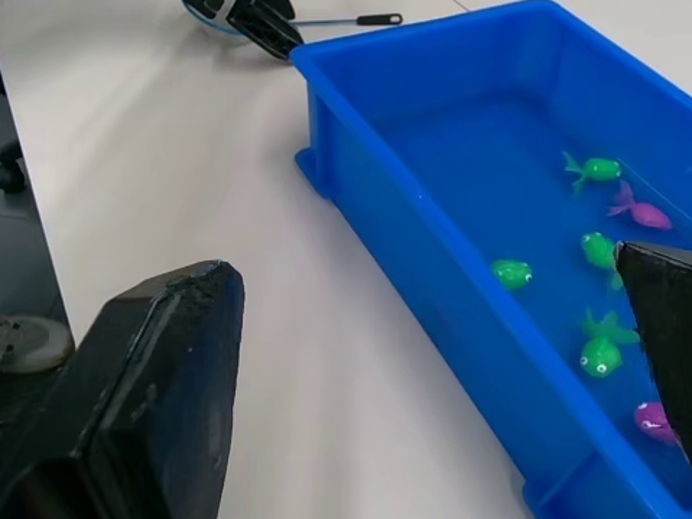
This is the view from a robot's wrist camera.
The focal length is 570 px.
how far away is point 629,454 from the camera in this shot 180 mm
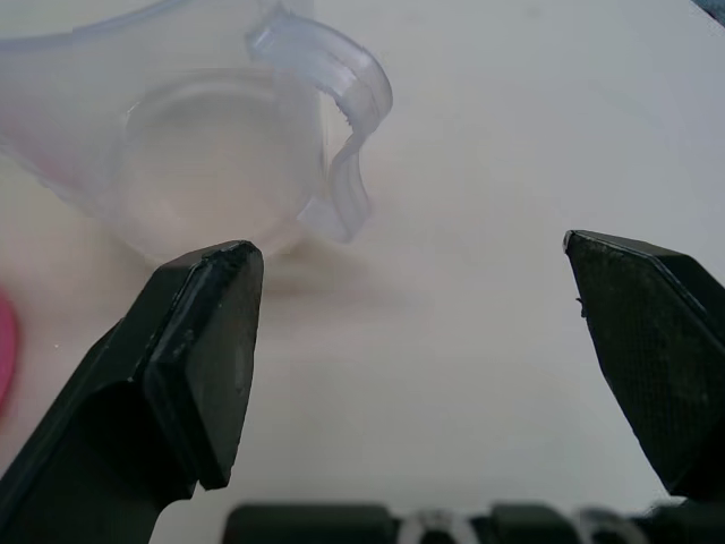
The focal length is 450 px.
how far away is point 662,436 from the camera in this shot 67 mm
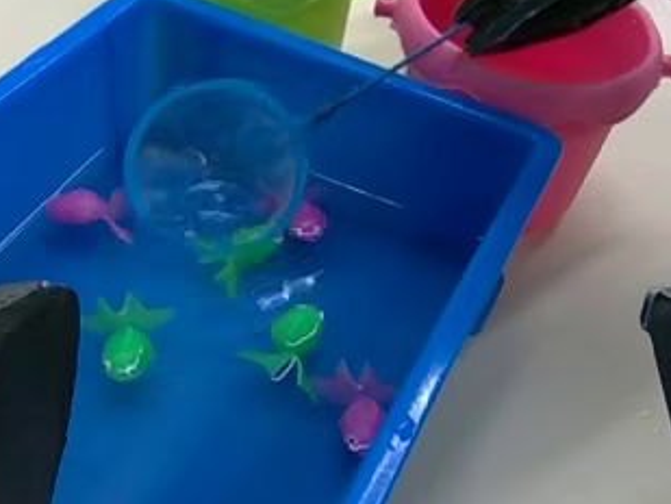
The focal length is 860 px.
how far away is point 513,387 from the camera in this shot 347 mm
